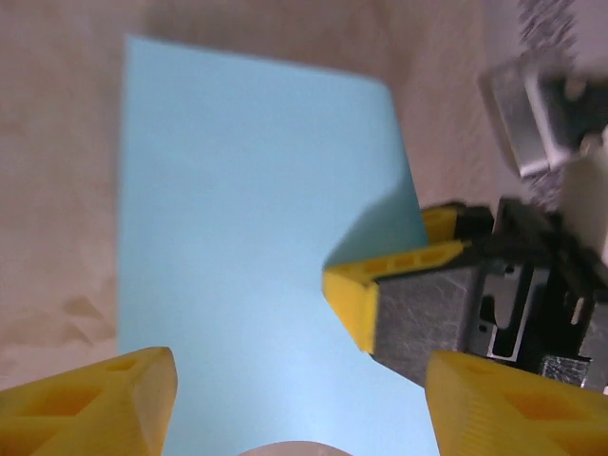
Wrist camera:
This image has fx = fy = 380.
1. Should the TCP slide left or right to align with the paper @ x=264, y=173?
Left.
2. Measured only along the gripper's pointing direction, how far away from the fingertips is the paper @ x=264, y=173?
0.09 meters.
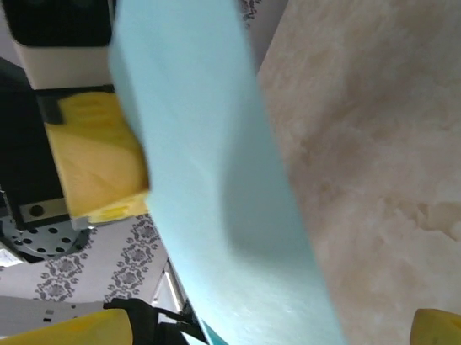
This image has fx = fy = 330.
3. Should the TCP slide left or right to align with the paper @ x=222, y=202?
Left.
